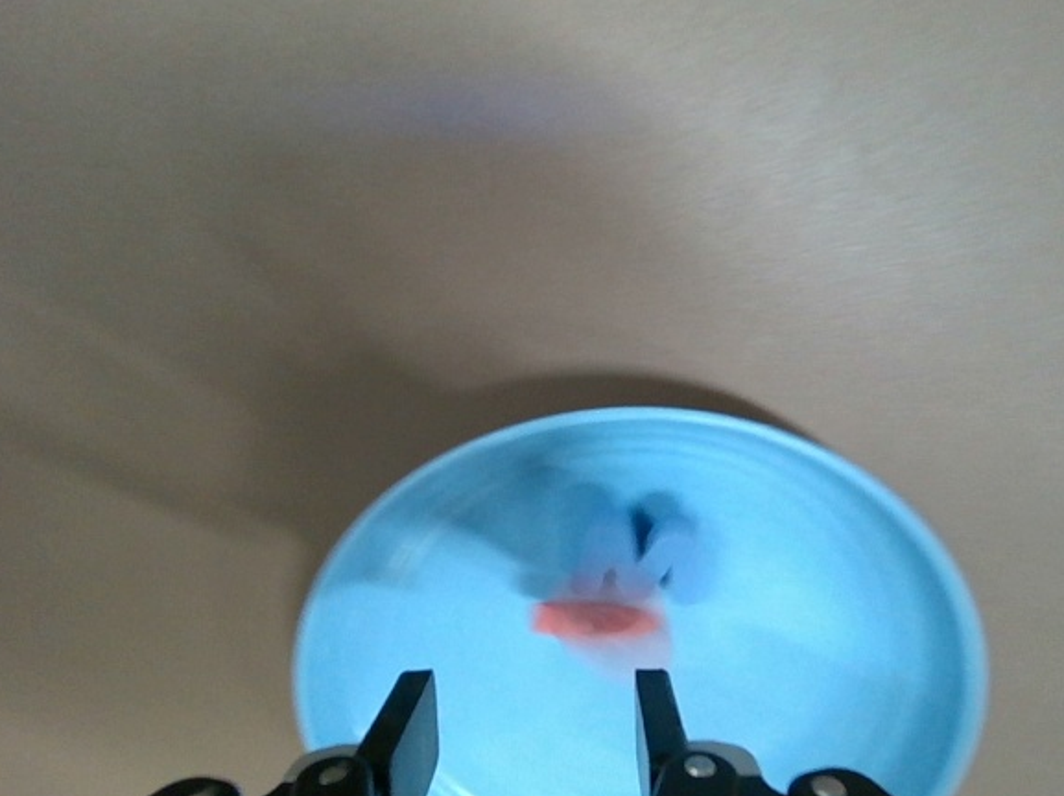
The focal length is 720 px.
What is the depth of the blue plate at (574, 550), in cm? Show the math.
Physical size ≈ 18.7 cm
Opposite edges: (296, 697), (960, 578)
Size in the image = √((960 − 296)² + (697 − 578)²) = 675 px
Depth = focal length × physical size ÷ size in the image = 720 × 18.7 ÷ 675 = 19.9 cm
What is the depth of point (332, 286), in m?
0.186
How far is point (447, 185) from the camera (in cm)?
17.5
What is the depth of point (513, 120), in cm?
16.9
